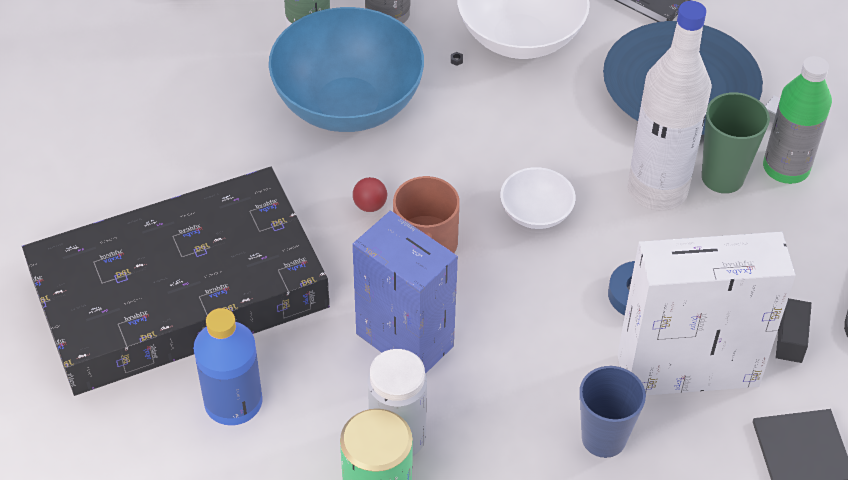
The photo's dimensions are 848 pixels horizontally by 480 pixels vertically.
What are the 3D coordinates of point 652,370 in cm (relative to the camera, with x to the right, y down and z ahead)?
(25.1, 14.4, 172.3)

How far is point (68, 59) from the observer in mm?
2082

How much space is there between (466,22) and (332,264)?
1.291 ft

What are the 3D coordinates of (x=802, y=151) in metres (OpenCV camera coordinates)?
(0.462, -0.108, 1.912)

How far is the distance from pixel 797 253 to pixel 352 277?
538mm

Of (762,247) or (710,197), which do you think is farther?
(710,197)

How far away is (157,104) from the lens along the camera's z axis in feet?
6.670

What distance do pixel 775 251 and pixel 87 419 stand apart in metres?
0.770

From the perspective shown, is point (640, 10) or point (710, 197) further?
point (640, 10)

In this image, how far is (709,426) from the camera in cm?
173.9

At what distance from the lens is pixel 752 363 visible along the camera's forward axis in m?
1.731

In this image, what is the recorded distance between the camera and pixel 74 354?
1720 millimetres

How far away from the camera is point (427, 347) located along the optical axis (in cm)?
173.9

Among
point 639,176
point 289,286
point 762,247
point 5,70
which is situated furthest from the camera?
point 5,70

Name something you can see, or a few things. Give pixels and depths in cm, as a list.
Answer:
- bottle (228, 369): 164.9 cm
- bowl (346, 68): 206.6 cm

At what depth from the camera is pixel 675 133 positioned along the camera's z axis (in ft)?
5.969

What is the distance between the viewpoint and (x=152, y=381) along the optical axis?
176.8 cm

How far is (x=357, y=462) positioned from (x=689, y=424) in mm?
396
